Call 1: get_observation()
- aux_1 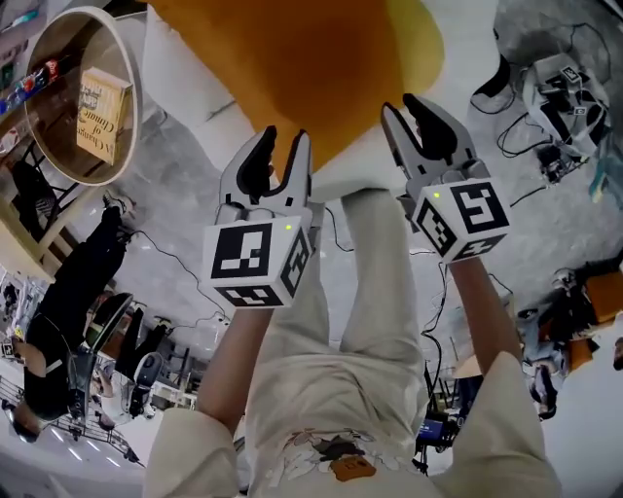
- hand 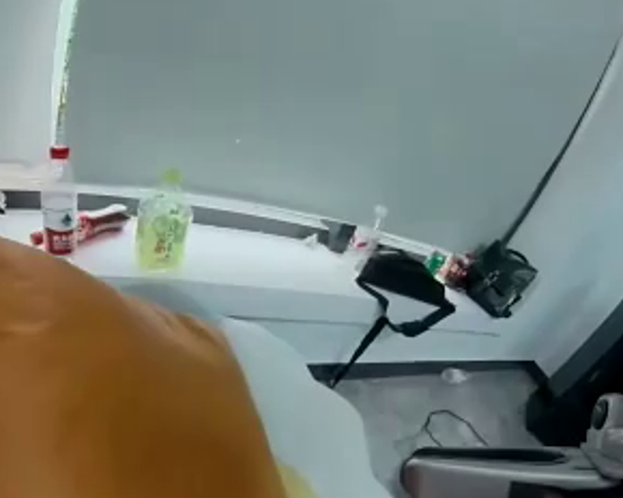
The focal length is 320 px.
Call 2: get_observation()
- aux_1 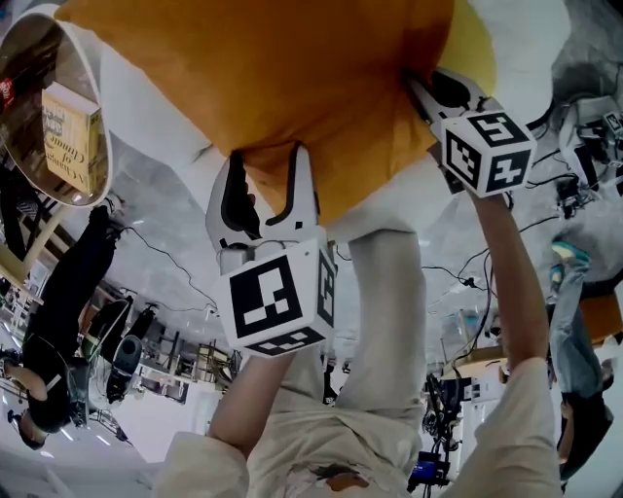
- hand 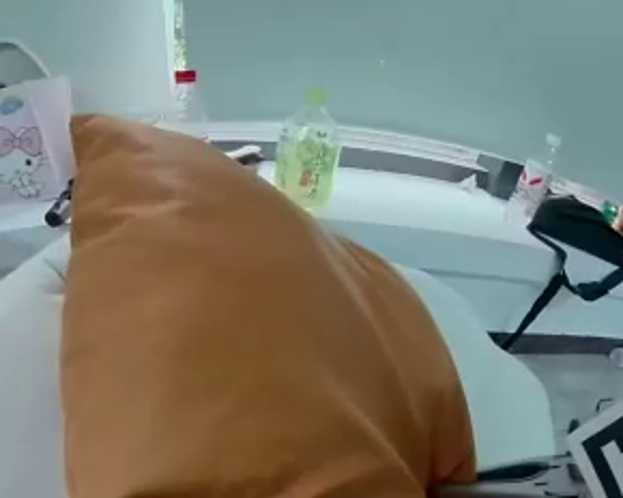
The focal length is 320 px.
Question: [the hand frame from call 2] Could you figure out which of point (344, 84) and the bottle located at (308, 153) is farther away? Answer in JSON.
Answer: {"result": "point (344, 84)"}

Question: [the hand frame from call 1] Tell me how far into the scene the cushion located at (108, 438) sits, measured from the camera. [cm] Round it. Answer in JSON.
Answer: {"result_cm": 16}

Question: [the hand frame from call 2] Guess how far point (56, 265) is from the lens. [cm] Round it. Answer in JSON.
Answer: {"result_cm": 20}

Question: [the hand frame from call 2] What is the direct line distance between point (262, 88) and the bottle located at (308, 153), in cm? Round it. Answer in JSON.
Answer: {"result_cm": 21}

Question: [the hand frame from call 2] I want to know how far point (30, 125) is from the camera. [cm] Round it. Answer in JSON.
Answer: {"result_cm": 50}

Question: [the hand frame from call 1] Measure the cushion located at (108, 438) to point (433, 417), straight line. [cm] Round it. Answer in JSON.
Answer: {"result_cm": 134}

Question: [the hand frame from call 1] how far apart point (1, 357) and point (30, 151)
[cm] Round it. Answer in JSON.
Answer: {"result_cm": 73}

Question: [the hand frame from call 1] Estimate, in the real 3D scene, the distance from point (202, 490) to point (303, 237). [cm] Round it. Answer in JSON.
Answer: {"result_cm": 92}

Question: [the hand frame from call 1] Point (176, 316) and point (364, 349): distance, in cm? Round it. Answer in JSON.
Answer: {"result_cm": 76}

